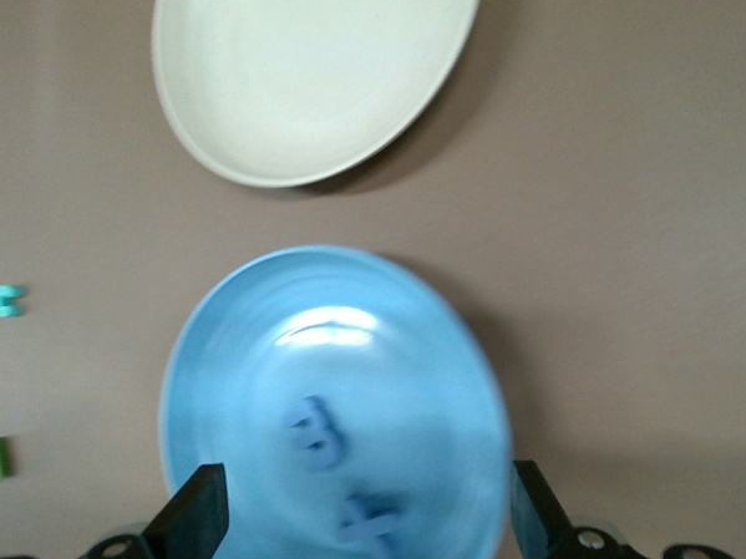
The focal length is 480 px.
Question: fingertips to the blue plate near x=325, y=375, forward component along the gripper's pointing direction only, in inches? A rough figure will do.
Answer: About 4 inches

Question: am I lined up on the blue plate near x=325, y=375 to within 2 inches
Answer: Yes

